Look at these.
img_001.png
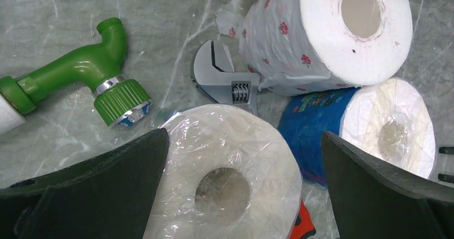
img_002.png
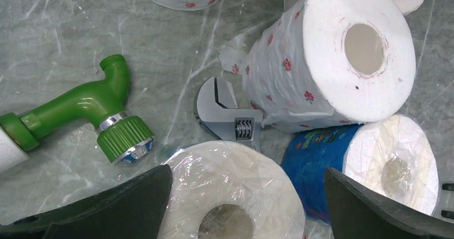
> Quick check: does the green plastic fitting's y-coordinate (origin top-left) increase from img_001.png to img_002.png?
yes
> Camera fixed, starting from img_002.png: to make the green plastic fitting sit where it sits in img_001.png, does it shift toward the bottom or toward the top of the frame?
toward the top
